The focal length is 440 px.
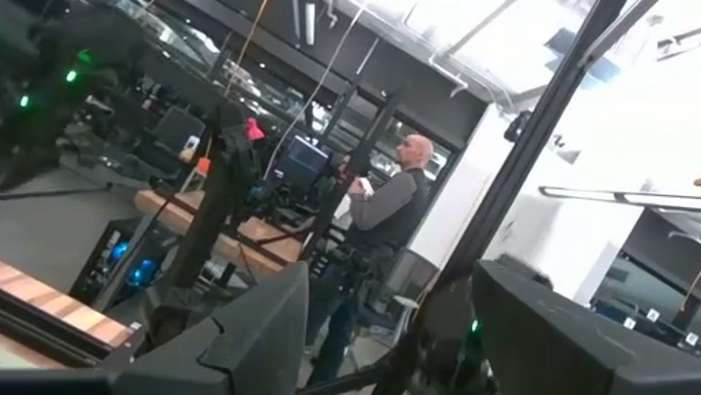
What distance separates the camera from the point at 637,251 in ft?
14.65

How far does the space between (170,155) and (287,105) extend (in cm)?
129.4

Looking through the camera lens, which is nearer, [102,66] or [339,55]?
[102,66]

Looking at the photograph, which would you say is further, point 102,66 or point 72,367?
point 72,367

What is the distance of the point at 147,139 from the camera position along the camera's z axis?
3913 mm

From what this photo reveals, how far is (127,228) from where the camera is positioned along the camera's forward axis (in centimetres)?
233.7

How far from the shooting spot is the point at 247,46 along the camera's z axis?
4.50 meters

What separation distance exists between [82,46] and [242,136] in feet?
0.73

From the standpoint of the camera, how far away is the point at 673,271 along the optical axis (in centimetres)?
442.6

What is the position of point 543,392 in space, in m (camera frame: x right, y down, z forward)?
(0.033, 0.034, 0.074)

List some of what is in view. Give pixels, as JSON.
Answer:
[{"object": "person", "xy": [385, 219]}]

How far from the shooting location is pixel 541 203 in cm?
438.3

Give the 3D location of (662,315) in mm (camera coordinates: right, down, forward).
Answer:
(3172, 1199, 4392)

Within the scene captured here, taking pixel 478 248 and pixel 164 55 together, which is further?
pixel 478 248

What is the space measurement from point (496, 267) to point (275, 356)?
5.3 centimetres

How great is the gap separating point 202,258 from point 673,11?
3.28 metres

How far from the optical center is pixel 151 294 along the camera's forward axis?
0.67 meters

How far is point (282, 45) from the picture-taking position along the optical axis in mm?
4538
